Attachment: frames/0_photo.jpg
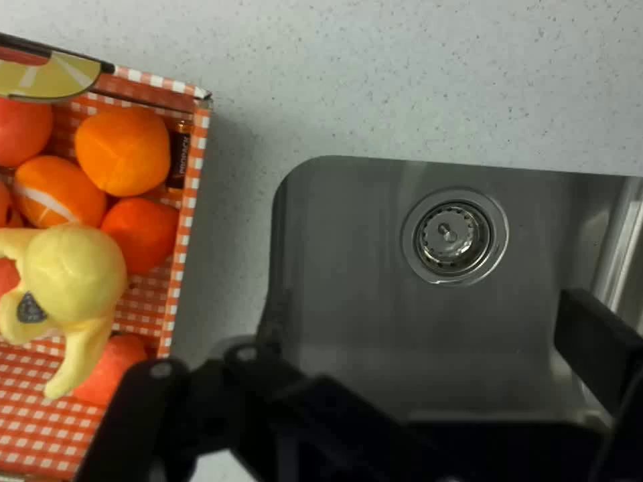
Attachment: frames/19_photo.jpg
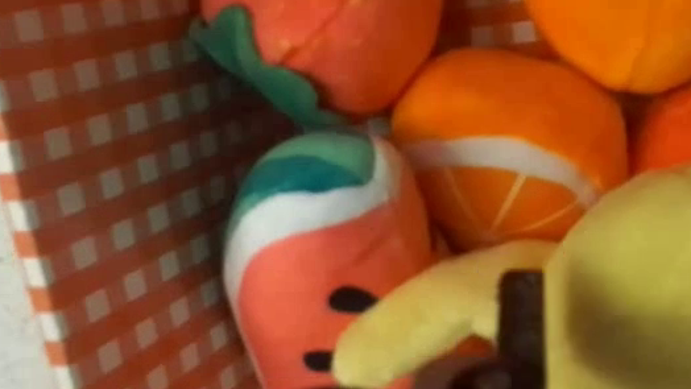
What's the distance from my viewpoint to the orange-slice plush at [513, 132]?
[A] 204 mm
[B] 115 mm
A
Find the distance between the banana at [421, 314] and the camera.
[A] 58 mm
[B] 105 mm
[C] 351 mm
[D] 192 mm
D
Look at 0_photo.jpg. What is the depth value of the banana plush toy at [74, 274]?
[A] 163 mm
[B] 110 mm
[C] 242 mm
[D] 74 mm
C
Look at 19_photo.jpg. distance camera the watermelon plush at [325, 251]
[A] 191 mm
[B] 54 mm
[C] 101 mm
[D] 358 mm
A
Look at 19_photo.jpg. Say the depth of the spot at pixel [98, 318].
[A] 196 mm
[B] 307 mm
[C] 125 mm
A
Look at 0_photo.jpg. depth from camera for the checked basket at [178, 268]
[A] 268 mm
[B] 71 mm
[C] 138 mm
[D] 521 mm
A
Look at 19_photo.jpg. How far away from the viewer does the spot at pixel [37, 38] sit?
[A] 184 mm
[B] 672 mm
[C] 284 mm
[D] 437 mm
A
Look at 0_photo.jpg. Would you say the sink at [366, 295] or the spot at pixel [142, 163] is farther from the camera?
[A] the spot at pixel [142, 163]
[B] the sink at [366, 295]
B
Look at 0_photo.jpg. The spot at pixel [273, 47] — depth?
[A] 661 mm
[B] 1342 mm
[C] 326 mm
C
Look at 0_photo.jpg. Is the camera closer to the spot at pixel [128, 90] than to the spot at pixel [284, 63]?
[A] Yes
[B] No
A
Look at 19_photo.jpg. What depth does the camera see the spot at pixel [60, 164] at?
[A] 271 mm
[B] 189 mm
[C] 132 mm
B
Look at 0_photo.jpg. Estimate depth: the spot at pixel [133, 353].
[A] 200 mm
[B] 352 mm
B
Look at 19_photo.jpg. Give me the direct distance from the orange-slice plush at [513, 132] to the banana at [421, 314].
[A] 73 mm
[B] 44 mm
B
